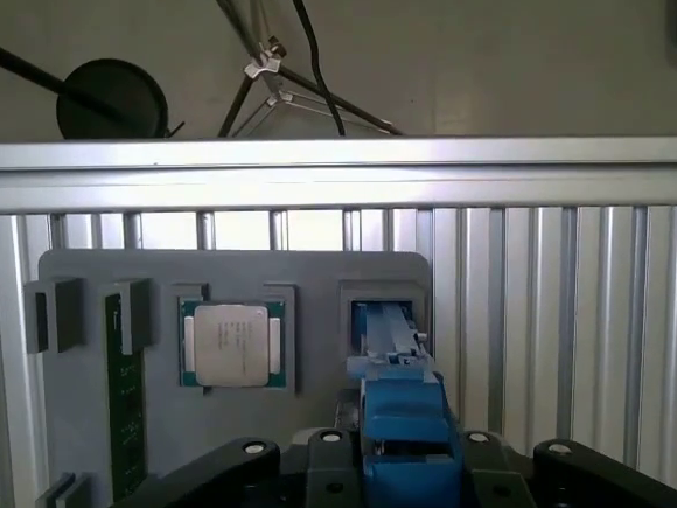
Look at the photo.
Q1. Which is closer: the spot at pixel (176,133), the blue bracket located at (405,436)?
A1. The closer one is the blue bracket located at (405,436).

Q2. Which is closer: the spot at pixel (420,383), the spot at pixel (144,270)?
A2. The closer one is the spot at pixel (420,383).

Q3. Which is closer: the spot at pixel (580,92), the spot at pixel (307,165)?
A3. The closer one is the spot at pixel (307,165).

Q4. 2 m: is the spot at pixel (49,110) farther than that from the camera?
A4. No.

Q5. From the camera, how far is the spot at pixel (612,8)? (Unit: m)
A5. The depth is 1.063 m.

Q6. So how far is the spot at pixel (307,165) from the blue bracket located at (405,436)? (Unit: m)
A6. About 0.169 m apart.

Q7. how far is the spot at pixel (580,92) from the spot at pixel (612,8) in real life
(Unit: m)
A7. Roughly 0.213 m.

